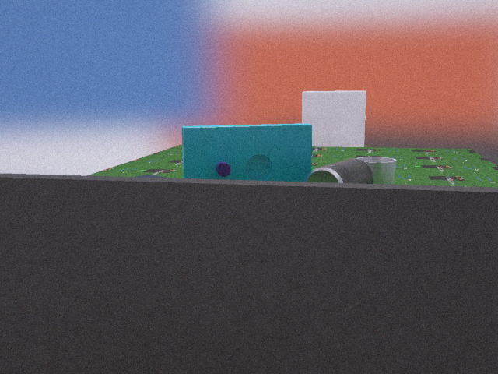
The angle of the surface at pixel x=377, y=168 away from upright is 5 deg.
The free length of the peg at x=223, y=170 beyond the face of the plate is 1.6 centimetres.
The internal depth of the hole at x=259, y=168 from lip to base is 0.7 centimetres.
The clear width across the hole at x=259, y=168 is 4.7 centimetres.
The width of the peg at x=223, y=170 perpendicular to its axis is 2.3 centimetres.
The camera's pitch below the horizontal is 11 deg.
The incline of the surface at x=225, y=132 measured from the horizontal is 90 deg.
